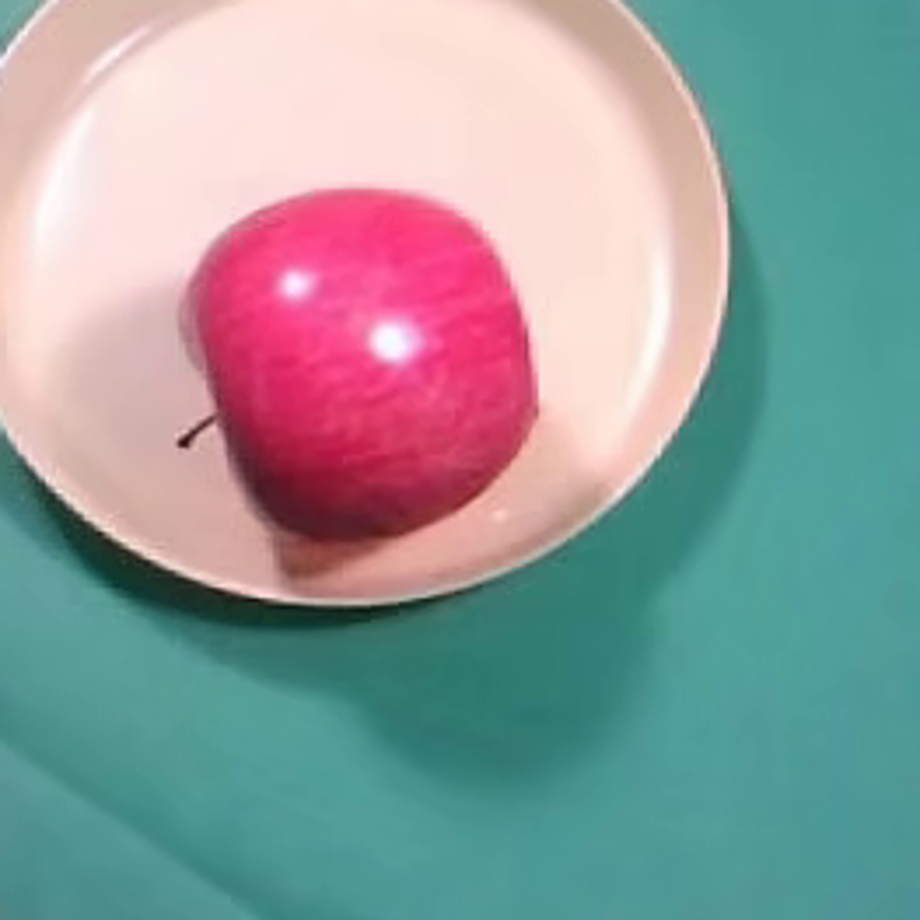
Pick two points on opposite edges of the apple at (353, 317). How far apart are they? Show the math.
True size: about 7.4 cm
Endpoints: (311, 194), (425, 525)
Size in the image = sqrt((425 - 311)^2 + (525 - 194)^2) = 350 px
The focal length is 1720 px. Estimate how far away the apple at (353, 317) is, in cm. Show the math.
Distance = focal length * true size / size in the image = 1720 * 7.4 / 350 = 36.4 cm
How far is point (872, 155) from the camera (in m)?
0.413
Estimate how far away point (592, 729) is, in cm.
36.7
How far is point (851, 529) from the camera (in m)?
0.380
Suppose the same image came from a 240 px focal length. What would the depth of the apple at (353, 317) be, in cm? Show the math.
Distance = focal length * true size / size in the image = 240 * 7.4 / 350 = 5.1 cm
